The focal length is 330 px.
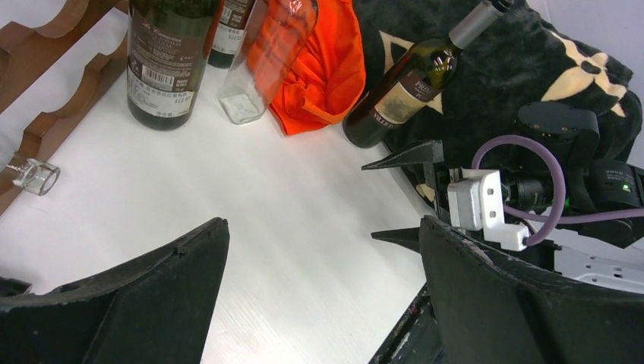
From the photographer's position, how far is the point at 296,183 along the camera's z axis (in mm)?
474

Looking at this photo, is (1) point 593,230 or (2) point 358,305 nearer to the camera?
(1) point 593,230

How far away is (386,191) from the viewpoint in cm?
55.8

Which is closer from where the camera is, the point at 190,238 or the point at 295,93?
the point at 190,238

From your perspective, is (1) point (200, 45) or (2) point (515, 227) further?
(1) point (200, 45)

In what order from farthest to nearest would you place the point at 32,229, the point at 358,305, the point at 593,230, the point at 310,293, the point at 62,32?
1. the point at 358,305
2. the point at 310,293
3. the point at 593,230
4. the point at 32,229
5. the point at 62,32

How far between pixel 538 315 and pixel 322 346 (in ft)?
1.217

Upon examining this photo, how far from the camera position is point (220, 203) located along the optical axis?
0.405 meters

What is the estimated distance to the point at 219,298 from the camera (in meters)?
0.359

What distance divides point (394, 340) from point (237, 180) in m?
0.304

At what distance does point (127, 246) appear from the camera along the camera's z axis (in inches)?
13.21

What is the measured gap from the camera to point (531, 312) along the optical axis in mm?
69

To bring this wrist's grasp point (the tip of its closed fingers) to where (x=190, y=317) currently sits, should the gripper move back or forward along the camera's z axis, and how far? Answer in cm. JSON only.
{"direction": "back", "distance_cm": 4.3}

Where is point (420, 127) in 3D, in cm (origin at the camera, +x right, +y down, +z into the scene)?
(15.2, -9.0, 53.5)

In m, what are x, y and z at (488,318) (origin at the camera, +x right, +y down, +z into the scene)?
(0.043, 0.036, 0.086)

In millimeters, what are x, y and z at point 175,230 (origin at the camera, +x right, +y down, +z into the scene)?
(-169, 54, 365)

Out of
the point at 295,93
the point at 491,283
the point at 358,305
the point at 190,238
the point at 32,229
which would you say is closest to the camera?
the point at 491,283

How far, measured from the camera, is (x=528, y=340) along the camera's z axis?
0.070 meters

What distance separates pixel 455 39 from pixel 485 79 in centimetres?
11.4

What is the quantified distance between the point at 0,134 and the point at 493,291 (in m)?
0.443

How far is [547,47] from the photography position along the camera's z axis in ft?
1.553

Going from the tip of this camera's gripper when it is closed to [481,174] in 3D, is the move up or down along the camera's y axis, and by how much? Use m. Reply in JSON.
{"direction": "up", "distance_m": 0.026}

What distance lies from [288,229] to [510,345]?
0.372 metres

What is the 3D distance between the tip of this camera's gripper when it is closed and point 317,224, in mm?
316

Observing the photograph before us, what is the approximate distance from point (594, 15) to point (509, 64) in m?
0.207

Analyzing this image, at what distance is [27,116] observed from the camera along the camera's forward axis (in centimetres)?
34.0

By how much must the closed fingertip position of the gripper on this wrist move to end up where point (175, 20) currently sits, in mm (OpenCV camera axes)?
(-125, -155, 123)
